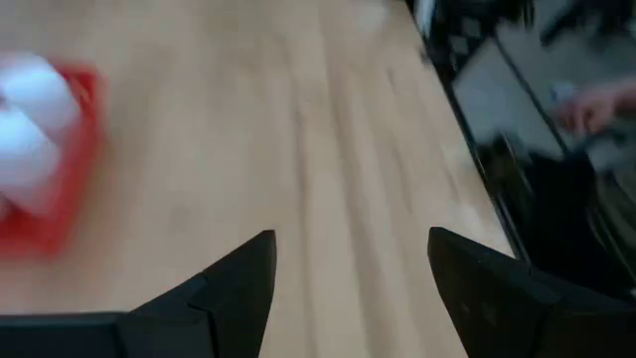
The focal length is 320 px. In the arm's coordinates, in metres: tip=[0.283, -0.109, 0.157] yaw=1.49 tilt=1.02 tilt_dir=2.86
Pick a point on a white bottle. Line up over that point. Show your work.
White bottle: at (30, 153)
Going straight down, the gripper lands at: (267, 336)
Offset right in the picture ≈ -0.166 m
Offset up in the picture ≈ 0.082 m
Picture right, in the arm's axes = (cos(yaw), sin(yaw)) = (cos(1.49), sin(1.49)) = (0.081, 0.997)
Picture up, in the arm's axes = (-sin(yaw), cos(yaw)) = (-0.997, 0.081)
Move = offset right × picture right + offset up × picture up = -0.166 × (0.081, 0.997) + 0.082 × (-0.997, 0.081) = (-0.095, -0.159) m
Goal = tip + move = (0.283, -0.109) + (-0.095, -0.159) = (0.188, -0.268) m
Length of the move = √((-0.095)² + (-0.159)²) = 0.185 m
Lined up to begin with (within 0.02 m)? 0.185 ≥ 0.02, so no
